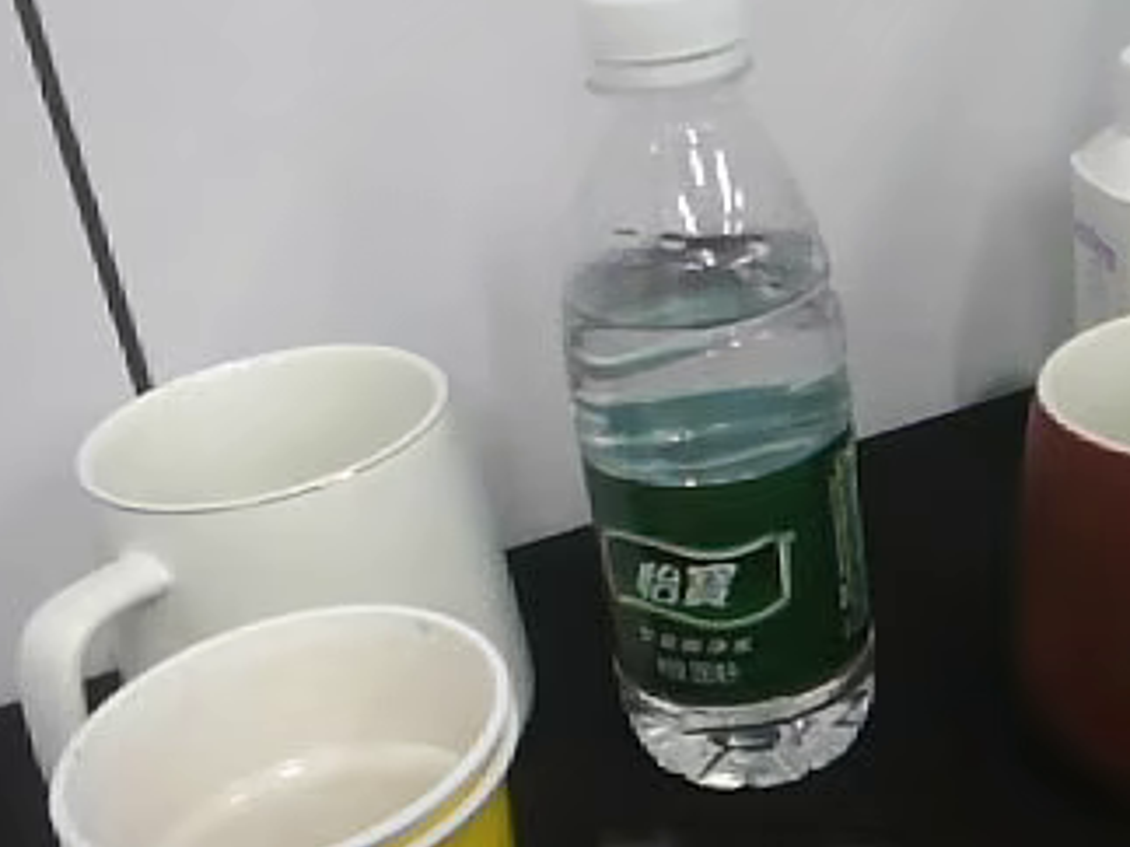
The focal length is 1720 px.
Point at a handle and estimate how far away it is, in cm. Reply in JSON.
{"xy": [57, 638], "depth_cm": 32.6}
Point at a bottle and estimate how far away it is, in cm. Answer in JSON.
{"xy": [701, 309], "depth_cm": 32.8}
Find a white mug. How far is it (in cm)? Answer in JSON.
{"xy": [204, 456], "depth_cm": 39.3}
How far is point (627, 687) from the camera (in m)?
0.38
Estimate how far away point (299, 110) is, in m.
0.41
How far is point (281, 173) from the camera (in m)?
0.42
